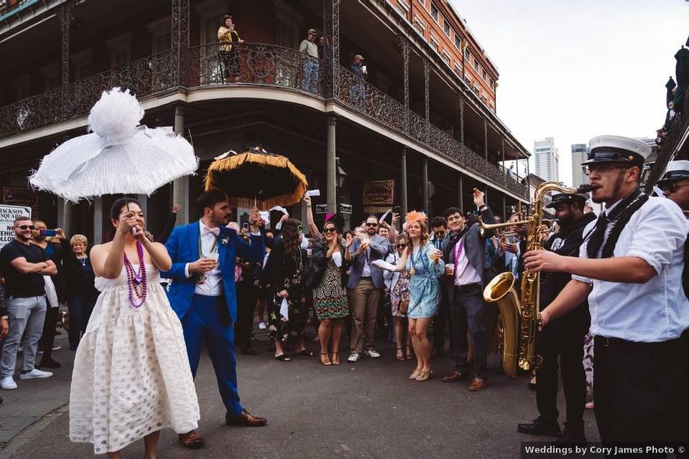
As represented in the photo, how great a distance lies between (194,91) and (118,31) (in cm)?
678

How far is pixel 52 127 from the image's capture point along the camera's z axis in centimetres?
1403

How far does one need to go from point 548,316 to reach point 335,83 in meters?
10.3

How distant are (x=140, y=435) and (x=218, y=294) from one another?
1.29 m

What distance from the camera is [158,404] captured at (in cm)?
312

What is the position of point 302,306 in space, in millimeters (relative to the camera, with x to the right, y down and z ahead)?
(-664, 1220, 7172)

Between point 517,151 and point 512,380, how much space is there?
2939cm

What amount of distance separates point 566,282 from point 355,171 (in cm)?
1399

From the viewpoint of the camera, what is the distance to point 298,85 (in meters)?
11.6

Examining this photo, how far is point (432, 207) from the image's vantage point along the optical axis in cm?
2730

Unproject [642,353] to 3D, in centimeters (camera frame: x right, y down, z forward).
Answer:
(145, 60, 221)

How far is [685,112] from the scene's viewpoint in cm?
1097

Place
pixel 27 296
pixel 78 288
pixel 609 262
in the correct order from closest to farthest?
pixel 609 262
pixel 27 296
pixel 78 288

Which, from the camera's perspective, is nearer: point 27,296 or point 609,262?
point 609,262

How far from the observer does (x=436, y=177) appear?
23.8 m

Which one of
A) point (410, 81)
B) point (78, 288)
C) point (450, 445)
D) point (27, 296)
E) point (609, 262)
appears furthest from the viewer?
point (410, 81)

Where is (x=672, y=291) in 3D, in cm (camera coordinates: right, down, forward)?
(161, 31, 223)

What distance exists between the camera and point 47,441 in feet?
12.9

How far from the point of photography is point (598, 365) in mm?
2412

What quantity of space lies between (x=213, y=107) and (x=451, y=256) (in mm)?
8305

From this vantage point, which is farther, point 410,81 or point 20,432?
point 410,81

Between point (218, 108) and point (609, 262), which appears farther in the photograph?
point (218, 108)

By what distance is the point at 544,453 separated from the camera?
359 centimetres
